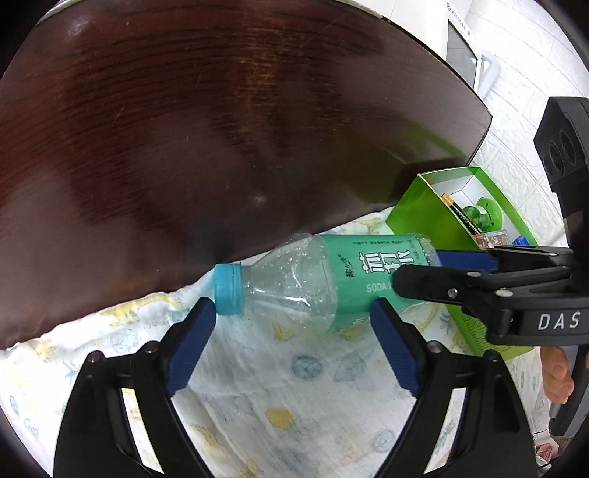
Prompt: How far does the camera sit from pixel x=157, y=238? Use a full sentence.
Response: From the viewpoint of this photo, pixel x=157, y=238 is 8.4 cm away.

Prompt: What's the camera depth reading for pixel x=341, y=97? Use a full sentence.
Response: Pixel x=341, y=97 has a depth from the camera of 8.1 cm.

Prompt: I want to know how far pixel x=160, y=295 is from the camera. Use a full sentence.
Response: From where the picture was taken, pixel x=160, y=295 is about 10.7 cm away.

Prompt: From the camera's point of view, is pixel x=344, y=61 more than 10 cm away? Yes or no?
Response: No

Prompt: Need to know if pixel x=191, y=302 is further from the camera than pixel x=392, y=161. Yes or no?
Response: No

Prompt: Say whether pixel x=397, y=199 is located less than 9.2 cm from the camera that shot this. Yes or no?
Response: No

